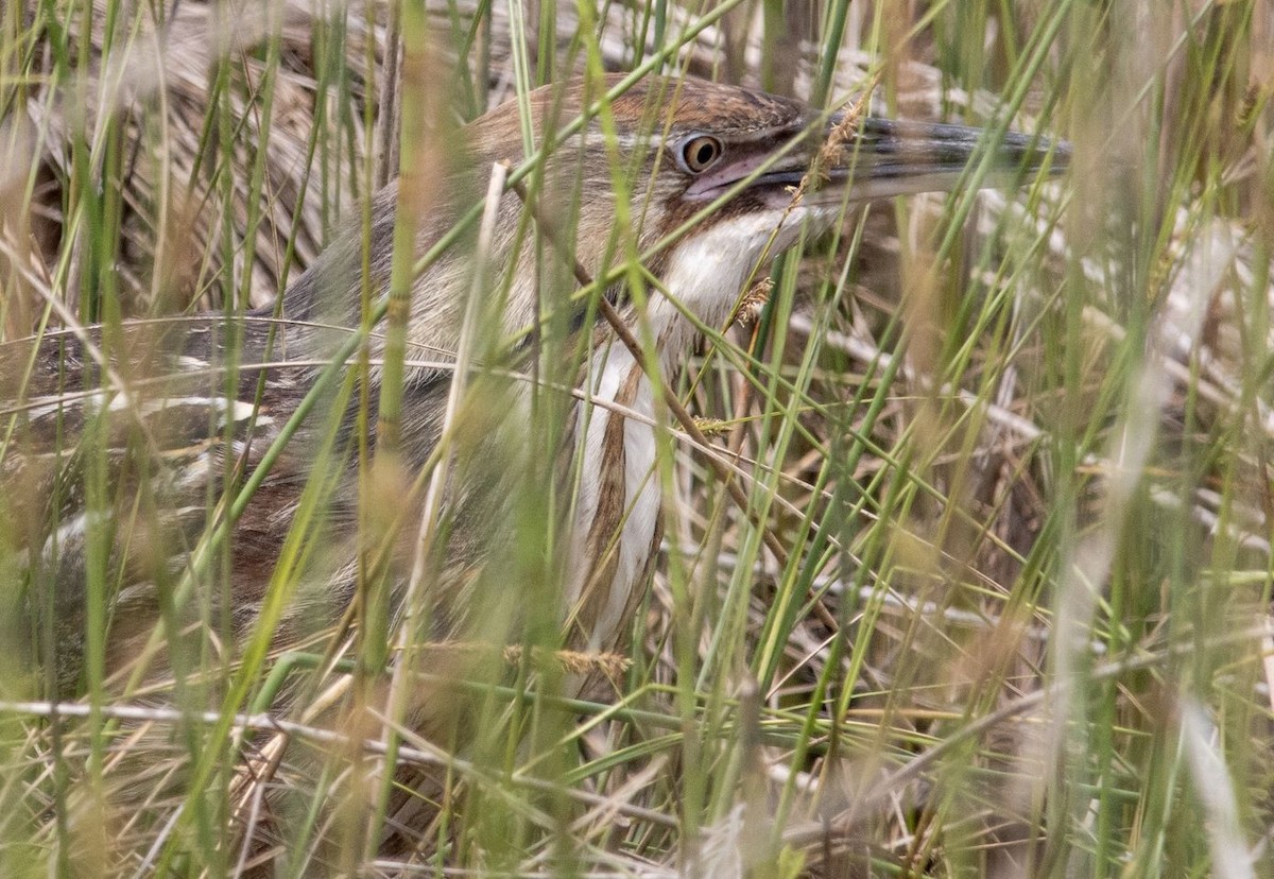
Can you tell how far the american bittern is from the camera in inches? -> 25.2 inches.
